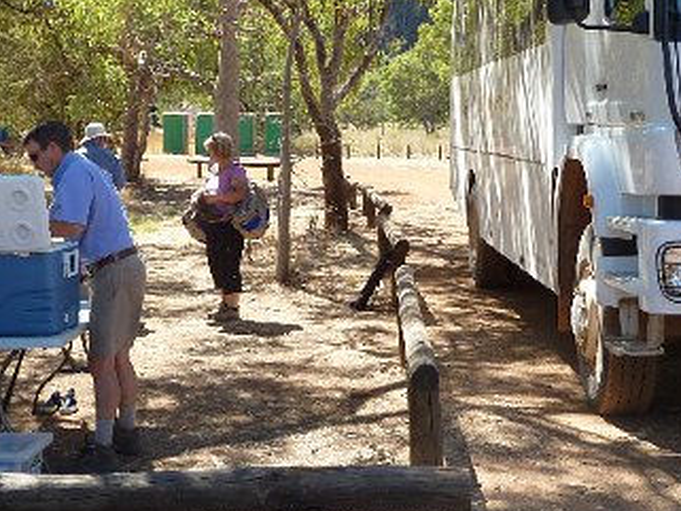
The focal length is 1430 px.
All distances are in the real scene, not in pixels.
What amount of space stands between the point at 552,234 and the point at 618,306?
6.03 feet

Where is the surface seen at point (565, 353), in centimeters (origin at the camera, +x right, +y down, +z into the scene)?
(173, 74, 1112)

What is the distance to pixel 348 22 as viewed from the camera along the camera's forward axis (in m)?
21.9

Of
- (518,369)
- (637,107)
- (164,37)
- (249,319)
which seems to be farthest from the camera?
(164,37)

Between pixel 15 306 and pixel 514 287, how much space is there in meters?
8.73

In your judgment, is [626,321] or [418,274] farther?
[418,274]

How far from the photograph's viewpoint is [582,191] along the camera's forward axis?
28.2 feet

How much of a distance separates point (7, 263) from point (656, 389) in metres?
4.31

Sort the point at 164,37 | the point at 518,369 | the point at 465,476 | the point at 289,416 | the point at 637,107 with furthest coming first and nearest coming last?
the point at 164,37 > the point at 518,369 > the point at 289,416 > the point at 637,107 > the point at 465,476

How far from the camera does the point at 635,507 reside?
6707 millimetres

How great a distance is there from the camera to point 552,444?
795cm

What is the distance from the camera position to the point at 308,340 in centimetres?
1169

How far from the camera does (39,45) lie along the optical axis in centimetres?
3244

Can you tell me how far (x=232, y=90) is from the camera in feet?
85.4

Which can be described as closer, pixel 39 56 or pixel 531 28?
pixel 531 28

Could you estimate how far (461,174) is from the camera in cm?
1621

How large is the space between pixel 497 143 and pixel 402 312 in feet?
14.0

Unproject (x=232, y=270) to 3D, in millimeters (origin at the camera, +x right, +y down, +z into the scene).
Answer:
(-947, 123, 12588)

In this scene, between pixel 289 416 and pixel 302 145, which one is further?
pixel 302 145

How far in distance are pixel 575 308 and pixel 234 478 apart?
4.21 meters

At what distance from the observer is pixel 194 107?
6308 centimetres

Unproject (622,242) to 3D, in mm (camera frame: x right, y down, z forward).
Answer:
(1467, -70, 7467)

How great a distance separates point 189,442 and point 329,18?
53.8 ft
